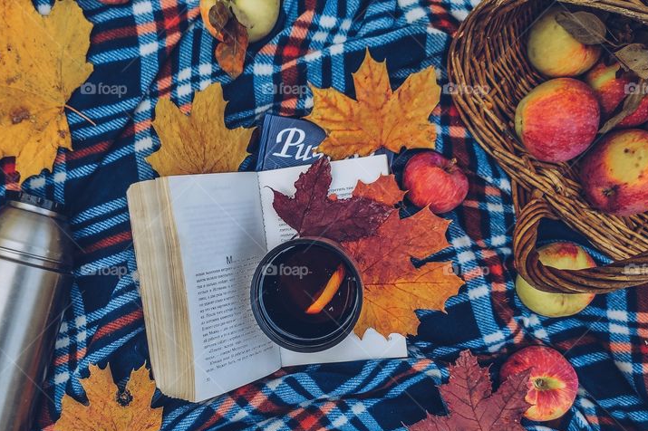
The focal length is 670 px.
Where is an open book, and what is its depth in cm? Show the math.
Position in the image: (220, 272)
Endpoints: (204, 399), (239, 174)
Apparent span = √((239 - 204)² + (399 - 174)²) = 228 px
Real span ≈ 19.8 cm
Depth = focal length × real span / apparent span = 670 × 19.8 / 228 = 58.2 cm
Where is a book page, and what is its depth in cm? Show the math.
Position in the image: (222, 278)
Endpoints: (213, 175), (231, 388)
Apparent span = √((231 - 213)² + (388 - 175)²) = 214 px
Real span ≈ 18.9 cm
Depth = focal length × real span / apparent span = 670 × 18.9 / 214 = 59.2 cm
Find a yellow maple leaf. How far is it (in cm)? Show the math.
Position in the image: (377, 112)
Endpoints: (305, 118), (439, 100)
Apparent span = √((439 - 305)² + (118 - 100)²) = 135 px
Real span ≈ 12.4 cm
Depth = focal length × real span / apparent span = 670 × 12.4 / 135 = 61.5 cm
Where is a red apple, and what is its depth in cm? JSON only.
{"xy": [629, 172], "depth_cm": 53.6}
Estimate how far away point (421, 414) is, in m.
0.649
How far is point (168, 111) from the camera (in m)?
0.610
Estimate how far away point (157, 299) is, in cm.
57.2
